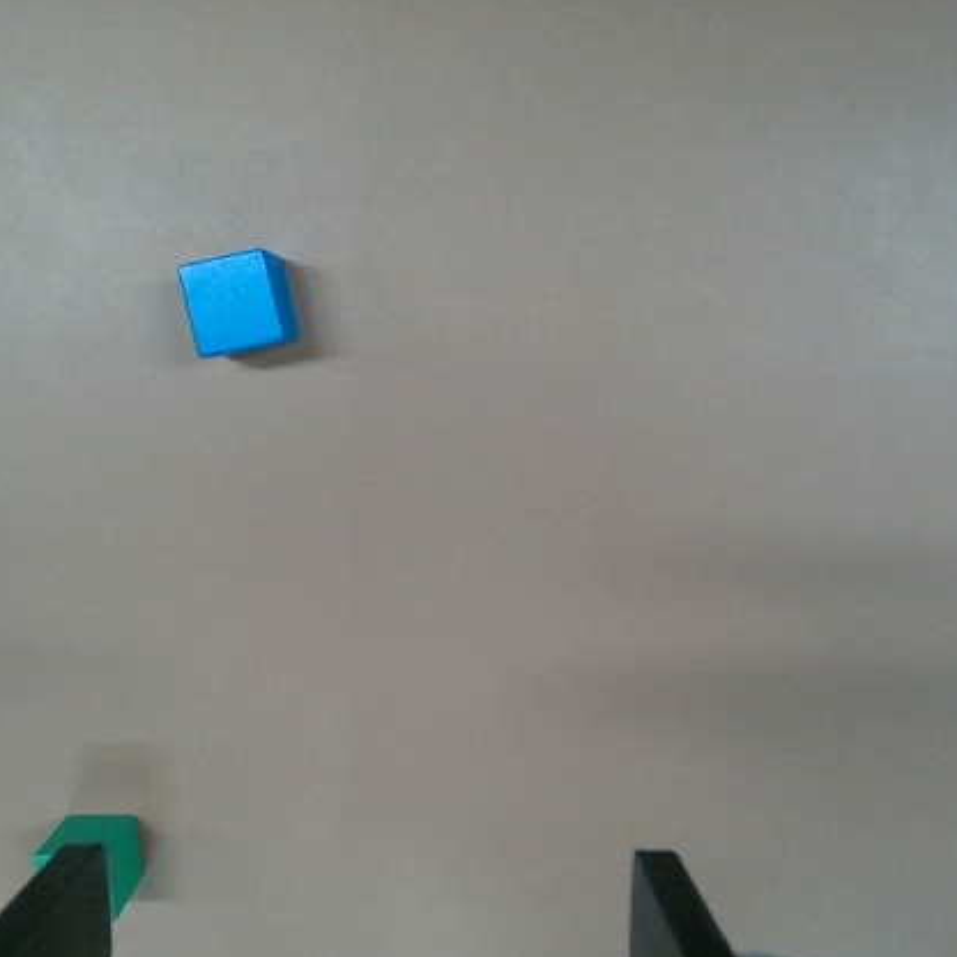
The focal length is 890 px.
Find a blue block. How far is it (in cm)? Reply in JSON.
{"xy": [240, 304], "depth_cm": 47.5}
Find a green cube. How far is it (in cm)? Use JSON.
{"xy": [123, 850], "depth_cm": 58.5}
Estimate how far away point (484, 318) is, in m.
0.521
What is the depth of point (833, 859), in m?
0.595
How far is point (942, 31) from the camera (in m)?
0.480
